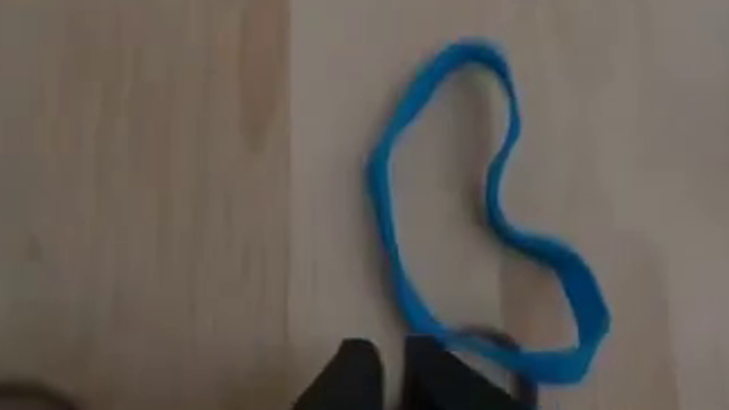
1. What's the additional depth of point (x=707, y=372) compared with point (x=271, y=264)?
about 36 mm
2. What's the additional depth of point (x=703, y=336) compared with point (x=14, y=147)?
about 51 mm
3. What's the additional depth of point (x=579, y=199) compared with point (x=275, y=190)?
about 28 mm
4. the camera and point (x=307, y=368) less than 50 mm apart?
no
5. how far apart point (x=707, y=372) and point (x=271, y=264)
about 100 mm
6. If you measured straight from point (x=579, y=199) to point (x=703, y=336) with a ruler, what would you get?
about 42 mm
7. Point (x=307, y=368) and point (x=275, y=190): distance?
about 31 mm
